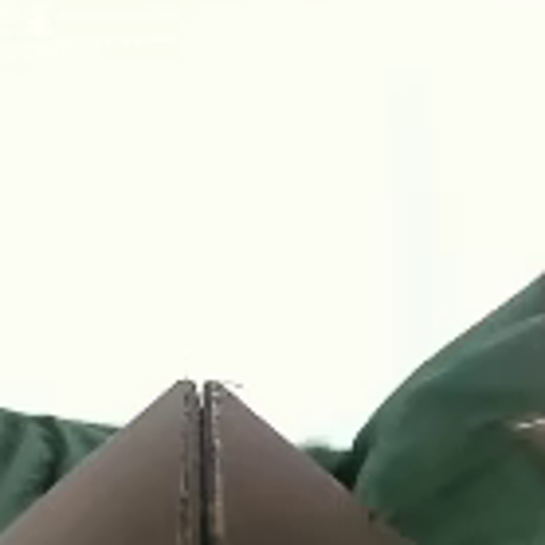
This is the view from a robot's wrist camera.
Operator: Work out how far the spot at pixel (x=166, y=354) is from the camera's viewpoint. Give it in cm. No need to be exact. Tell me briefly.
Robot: It's about 64 cm away.
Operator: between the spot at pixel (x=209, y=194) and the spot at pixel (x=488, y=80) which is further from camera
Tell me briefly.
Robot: The spot at pixel (x=488, y=80).
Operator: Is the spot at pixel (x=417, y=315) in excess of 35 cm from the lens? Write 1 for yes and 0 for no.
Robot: 1
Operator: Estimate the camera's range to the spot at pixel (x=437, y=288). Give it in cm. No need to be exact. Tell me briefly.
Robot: 88 cm, roughly.
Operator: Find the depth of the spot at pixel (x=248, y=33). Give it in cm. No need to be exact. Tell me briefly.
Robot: About 77 cm from the camera.
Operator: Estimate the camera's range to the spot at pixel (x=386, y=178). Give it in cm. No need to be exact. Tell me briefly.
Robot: Close to 86 cm.
